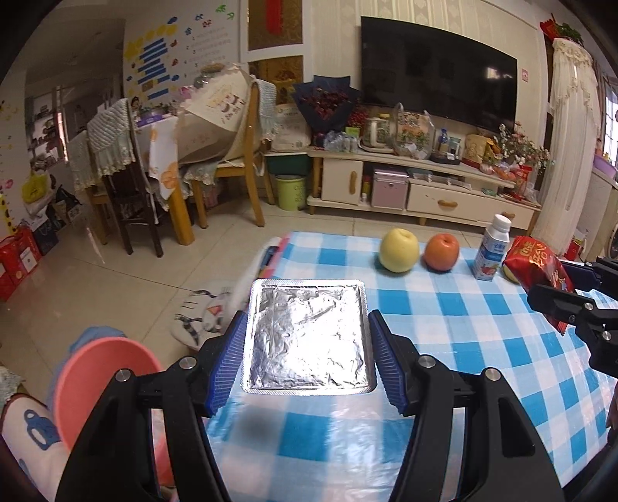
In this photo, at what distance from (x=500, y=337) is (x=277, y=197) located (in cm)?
165.6

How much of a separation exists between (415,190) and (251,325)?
1463 millimetres

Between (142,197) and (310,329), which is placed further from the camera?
(142,197)

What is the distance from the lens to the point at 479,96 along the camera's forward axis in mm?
1061

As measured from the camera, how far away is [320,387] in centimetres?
9.0

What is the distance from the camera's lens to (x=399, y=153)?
1305 millimetres

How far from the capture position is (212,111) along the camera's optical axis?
0.94m

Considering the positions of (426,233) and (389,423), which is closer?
(389,423)

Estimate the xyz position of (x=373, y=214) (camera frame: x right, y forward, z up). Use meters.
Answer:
(0.437, 1.597, 0.282)

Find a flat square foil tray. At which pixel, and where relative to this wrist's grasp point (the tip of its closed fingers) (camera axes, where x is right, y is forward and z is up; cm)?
(307, 336), offset (-0.1, -2.5, -0.3)

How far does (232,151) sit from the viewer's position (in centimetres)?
120.5

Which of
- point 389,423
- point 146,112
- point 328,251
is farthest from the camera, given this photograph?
point 146,112

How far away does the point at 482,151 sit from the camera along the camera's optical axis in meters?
1.22

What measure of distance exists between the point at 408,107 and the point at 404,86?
0.595 feet

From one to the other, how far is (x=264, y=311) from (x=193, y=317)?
0.56 m

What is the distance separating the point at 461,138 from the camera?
4.335 ft

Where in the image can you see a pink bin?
(101, 386)

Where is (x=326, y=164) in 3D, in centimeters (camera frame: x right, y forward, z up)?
(9.5, 137.4, 55.6)

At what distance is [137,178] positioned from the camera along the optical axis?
945 millimetres
